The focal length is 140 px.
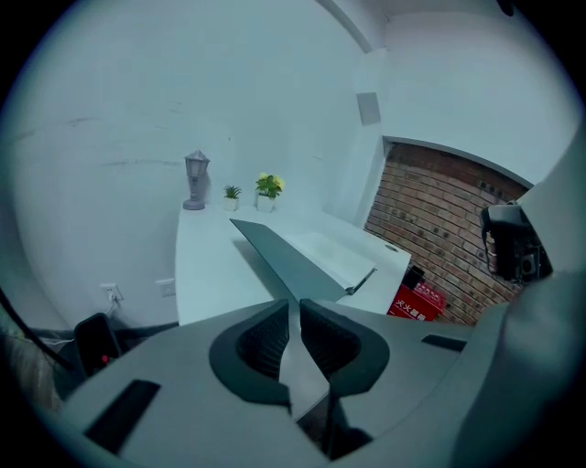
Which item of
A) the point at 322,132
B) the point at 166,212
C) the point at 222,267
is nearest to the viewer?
the point at 222,267

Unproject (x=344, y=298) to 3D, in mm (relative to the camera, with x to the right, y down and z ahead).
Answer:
(80, 105, 199)

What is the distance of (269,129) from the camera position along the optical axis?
0.48m

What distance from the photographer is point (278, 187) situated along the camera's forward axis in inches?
19.63

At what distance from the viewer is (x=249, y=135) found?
0.45 metres

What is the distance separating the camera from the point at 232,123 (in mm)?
388

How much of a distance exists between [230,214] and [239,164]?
204 millimetres

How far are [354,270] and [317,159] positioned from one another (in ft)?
2.10

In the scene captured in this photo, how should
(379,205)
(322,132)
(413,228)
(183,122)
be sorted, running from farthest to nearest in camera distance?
(379,205)
(413,228)
(322,132)
(183,122)

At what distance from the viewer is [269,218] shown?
0.49 m

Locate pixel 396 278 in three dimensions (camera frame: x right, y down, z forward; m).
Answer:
(0.265, 0.119, 0.297)

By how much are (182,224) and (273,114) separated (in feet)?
1.72

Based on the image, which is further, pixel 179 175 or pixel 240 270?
pixel 179 175

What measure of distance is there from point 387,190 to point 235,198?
1033 millimetres

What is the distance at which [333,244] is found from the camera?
389 mm

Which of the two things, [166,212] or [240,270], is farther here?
[166,212]

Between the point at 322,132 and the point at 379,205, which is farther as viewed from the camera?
the point at 379,205

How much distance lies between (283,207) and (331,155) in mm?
437

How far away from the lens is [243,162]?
0.48 metres

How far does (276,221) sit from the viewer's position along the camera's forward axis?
47.4 cm

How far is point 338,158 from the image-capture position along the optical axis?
0.79 metres

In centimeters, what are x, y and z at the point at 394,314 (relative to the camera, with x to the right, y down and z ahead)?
(66.3, 55.0, 71.2)

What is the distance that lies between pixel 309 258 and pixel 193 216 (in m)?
0.34
